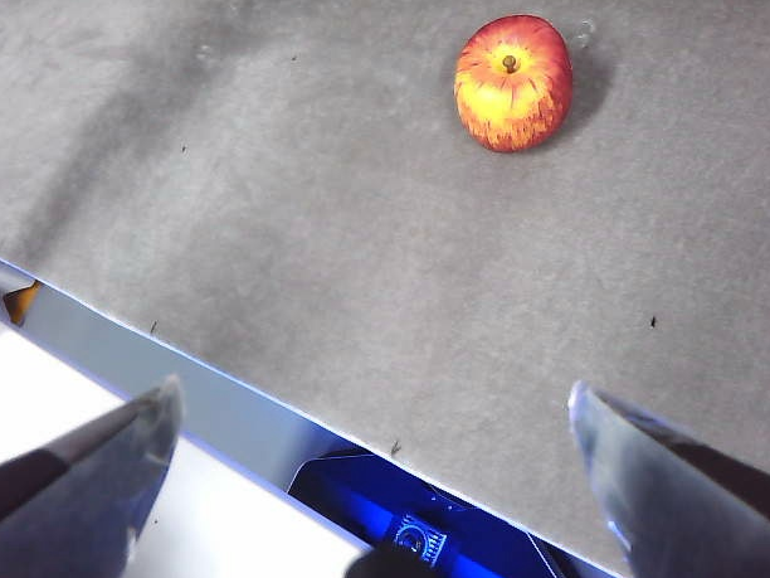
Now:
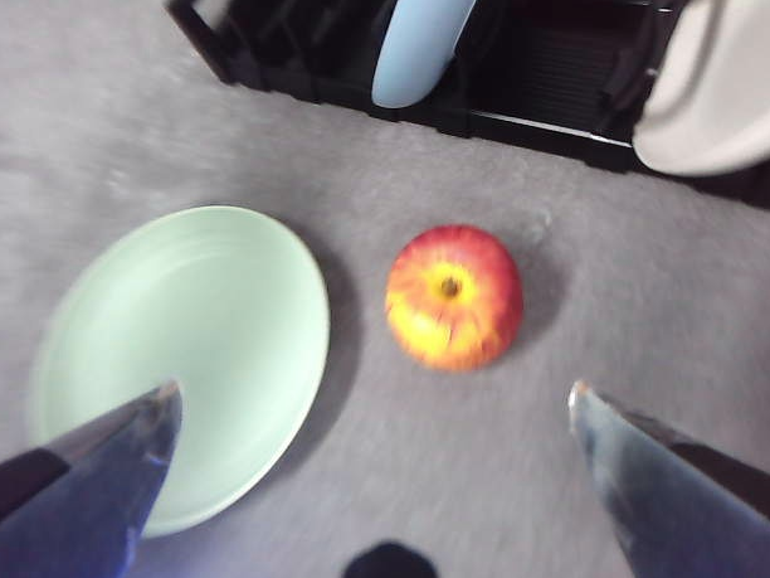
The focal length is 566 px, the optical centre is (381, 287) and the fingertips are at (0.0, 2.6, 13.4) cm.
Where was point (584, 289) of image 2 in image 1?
[626, 78]
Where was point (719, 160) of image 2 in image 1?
out of view
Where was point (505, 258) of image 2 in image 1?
[556, 35]
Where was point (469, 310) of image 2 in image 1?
[527, 77]
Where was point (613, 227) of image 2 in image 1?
[651, 26]
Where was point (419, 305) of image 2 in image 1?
[484, 79]
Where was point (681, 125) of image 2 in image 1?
out of view
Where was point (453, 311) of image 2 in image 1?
[514, 79]
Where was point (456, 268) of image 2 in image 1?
[514, 47]
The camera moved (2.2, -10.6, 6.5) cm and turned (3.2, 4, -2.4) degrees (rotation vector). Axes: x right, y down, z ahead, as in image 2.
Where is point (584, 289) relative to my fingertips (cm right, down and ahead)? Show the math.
In image 1: (626, 78)
Lens distortion: small
With the camera's turn undone = (626, 78) rotated by (-3.2, -4, 2.4) degrees = (584, 127)
Disparity in y = 127 - 289 = -162 px
Pixels from centre = 127 - 287 = -160 px
Depth = (focal length * move down - pixels from centre * move ahead) / disparity = (566 * (-10.6) - (-160) * 6.5) / (-162) = (-5999.6 - (-1040)) / (-162) = -4959.6 / (-162) = 30.6 cm
Right of the camera = (x - centre x) * depth / focal length = (584 - 381) * 30.6 / 566 = 11.0 cm
Down from the camera = (y - centre y) * depth / focal length = (289 - 287) * 30.6 / 566 = 0.1 cm
From the fingertips = (right, down, depth) - fingertips = (11.0, 0.1, 30.6) - (0.0, 2.6, 13.4) = (11.0, -2.5, 17.2) cm
Between the fingers? no
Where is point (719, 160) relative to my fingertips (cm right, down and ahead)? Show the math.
In image 1: out of view, so can't triangulate
Depth ~ 25.0 cm
Right of the camera = (x - centre x) * depth / focal length = (719 - 381) * 25.0 / 566 = 14.9 cm
Down from the camera = (y - centre y) * depth / focal length = (160 - 287) * 25.0 / 566 = -5.6 cm
From the fingertips = (right, down, depth) - fingertips = (14.9, -5.6, 25.0) - (0.0, 2.6, 13.4) = (14.9, -8.2, 11.6) cm
Between the fingers? no
